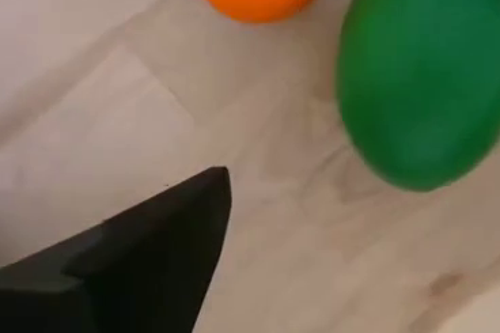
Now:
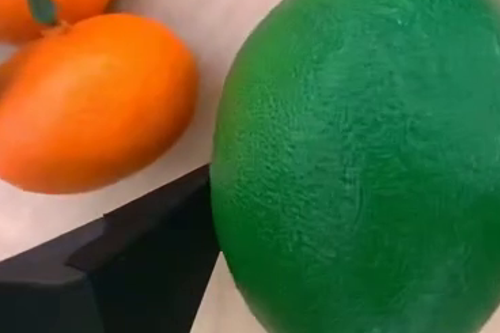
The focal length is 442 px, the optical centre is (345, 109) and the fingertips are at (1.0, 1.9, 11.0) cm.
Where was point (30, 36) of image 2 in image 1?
out of view
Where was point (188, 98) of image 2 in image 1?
out of view
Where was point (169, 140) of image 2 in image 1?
[302, 6]
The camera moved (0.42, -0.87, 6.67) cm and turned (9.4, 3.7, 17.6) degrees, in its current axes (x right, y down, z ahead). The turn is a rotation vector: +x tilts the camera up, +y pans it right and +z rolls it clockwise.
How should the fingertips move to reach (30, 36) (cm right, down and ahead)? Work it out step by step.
Match in image 1: out of view, so can't triangulate
Depth ≈ 9.0 cm
Right of the camera = (x − centre x) × depth / focal length = (30 − 345) × 9.0 / 442 = -6.4 cm
Down from the camera = (y − centre y) × depth / focal length = (36 − 109) × 9.0 / 442 = -1.5 cm
Offset = (right, down, depth) − fingertips = (-6.4, -1.5, 9.0) − (1.0, 1.9, 11.0) = (-7.4, -3.4, -2.0) cm
Between the fingers? no
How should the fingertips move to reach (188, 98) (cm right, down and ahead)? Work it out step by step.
Match in image 1: out of view, so can't triangulate
Depth ≈ 9.6 cm
Right of the camera = (x − centre x) × depth / focal length = (188 − 345) × 9.6 / 442 = -3.4 cm
Down from the camera = (y − centre y) × depth / focal length = (98 − 109) × 9.6 / 442 = -0.2 cm
Offset = (right, down, depth) − fingertips = (-3.4, -0.2, 9.6) − (1.0, 1.9, 11.0) = (-4.4, -2.1, -1.4) cm
Between the fingers? no
